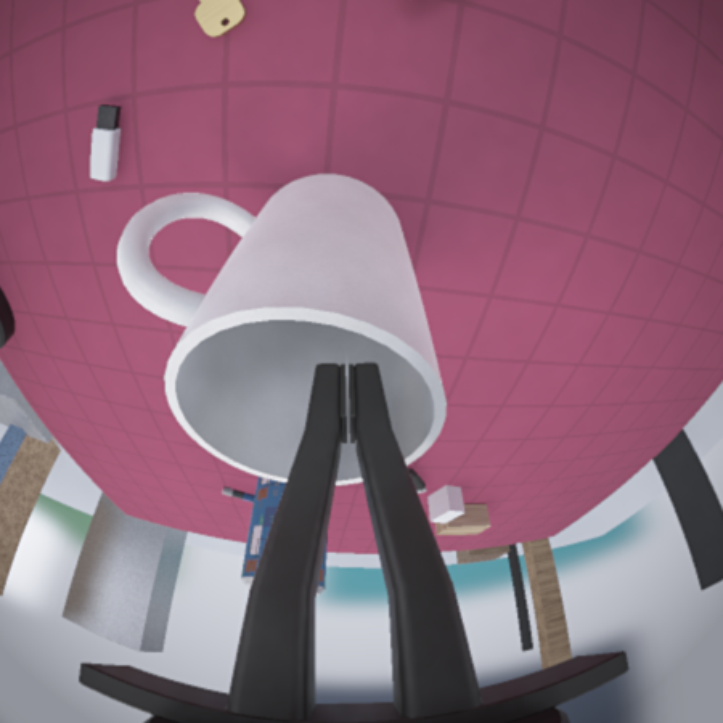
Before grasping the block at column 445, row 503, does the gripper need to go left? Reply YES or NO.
NO

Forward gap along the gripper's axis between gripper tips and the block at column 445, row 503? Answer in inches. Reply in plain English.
The approach depth from the fingertips to the block at column 445, row 503 is about 2.0 in.

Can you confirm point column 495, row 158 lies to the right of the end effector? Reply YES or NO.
YES

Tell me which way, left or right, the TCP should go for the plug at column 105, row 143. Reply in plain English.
The plug at column 105, row 143 is positioned to the gripper's left.

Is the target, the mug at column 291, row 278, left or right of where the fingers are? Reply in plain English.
The lateral correction needed for the mug at column 291, row 278 is to the left.

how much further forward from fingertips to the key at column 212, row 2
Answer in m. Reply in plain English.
The along-axis distance from the fingertips to the key at column 212, row 2 works out to 0.083 m.

